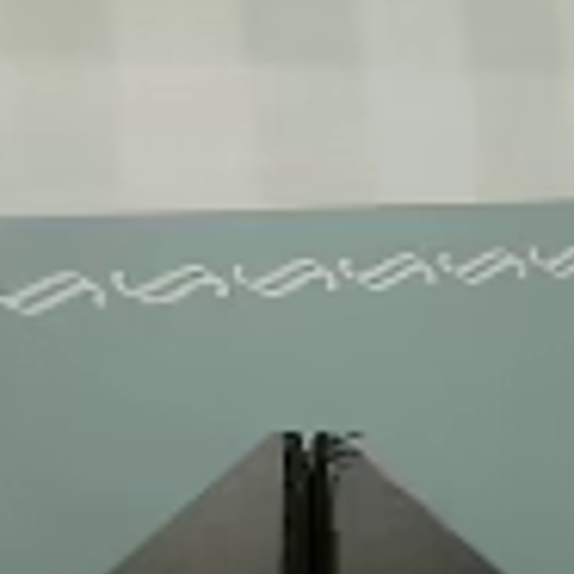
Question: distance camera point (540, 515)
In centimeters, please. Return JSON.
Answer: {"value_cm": 43.4}

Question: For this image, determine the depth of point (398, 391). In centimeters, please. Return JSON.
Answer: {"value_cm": 41.1}

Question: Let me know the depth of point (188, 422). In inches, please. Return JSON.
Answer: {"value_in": 14.8}

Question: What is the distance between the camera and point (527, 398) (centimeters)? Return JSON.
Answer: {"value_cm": 43.7}

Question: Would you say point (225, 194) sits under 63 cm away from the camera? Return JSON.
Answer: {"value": true}

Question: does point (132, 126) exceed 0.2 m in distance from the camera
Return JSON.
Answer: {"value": true}

